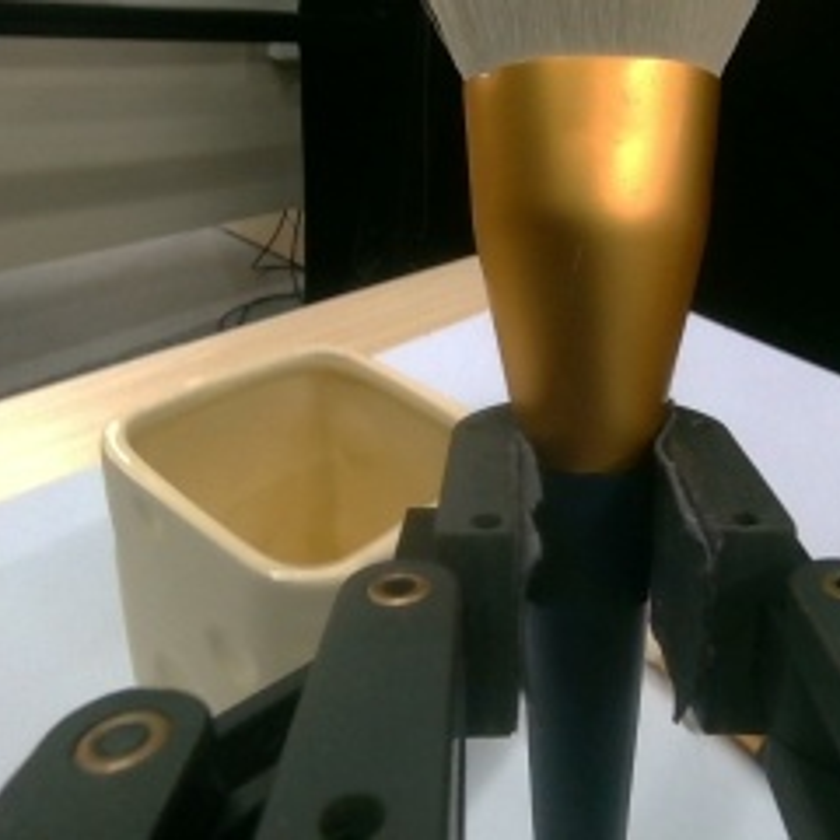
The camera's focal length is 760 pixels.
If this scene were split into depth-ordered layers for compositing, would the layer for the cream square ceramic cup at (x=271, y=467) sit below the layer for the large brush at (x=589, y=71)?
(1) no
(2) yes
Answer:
2
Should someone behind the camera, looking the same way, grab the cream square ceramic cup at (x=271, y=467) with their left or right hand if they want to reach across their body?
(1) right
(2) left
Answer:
1
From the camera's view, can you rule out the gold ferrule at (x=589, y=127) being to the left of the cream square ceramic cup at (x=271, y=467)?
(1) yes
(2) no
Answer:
1
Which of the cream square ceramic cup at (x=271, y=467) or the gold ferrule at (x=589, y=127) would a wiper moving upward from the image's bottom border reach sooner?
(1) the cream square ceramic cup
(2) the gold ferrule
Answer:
1
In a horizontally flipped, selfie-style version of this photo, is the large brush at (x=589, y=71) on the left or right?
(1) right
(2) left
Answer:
2
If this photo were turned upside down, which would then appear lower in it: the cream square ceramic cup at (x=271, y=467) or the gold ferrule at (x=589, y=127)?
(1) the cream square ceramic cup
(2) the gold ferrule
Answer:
2
